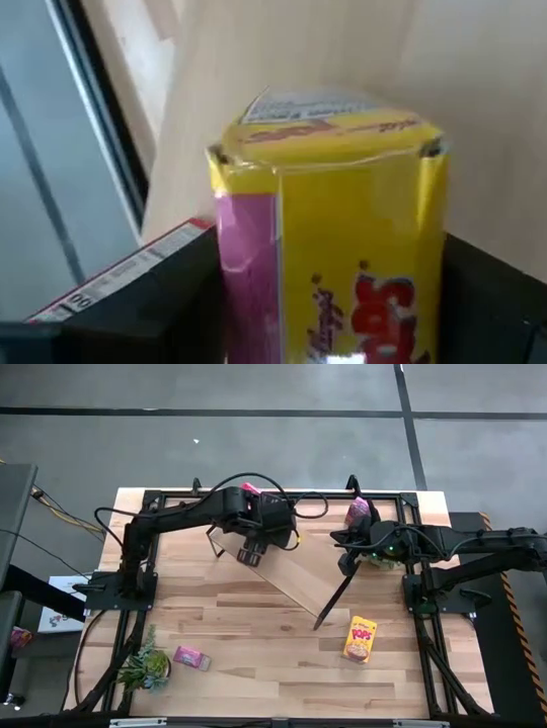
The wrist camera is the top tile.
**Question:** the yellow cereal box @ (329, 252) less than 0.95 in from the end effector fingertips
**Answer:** Nope

